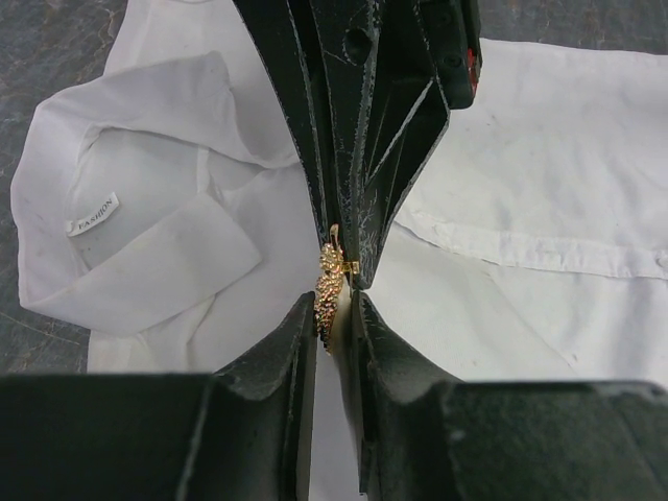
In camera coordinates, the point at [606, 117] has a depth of 14.3 inches.
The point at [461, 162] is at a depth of 12.8 inches.
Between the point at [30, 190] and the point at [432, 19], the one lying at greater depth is the point at [30, 190].
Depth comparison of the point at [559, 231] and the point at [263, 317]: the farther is the point at [559, 231].
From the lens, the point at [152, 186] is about 11.6 inches away.
